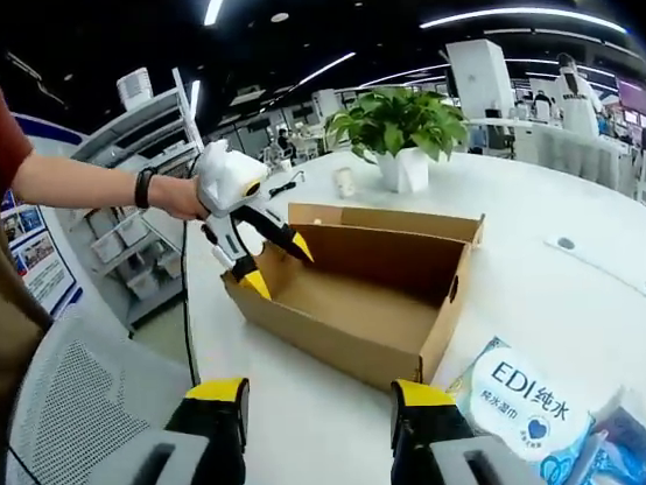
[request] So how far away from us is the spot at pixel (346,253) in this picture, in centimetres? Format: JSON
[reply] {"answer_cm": 36.8}
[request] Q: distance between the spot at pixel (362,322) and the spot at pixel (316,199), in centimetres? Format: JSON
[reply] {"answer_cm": 58.2}
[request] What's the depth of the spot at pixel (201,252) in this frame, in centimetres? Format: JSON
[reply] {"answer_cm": 72.6}
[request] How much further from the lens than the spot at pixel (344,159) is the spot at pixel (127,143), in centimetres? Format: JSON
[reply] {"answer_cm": 87.5}
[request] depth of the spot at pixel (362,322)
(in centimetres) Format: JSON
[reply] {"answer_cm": 29.4}
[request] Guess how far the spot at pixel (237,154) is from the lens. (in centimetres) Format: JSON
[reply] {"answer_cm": 26.5}
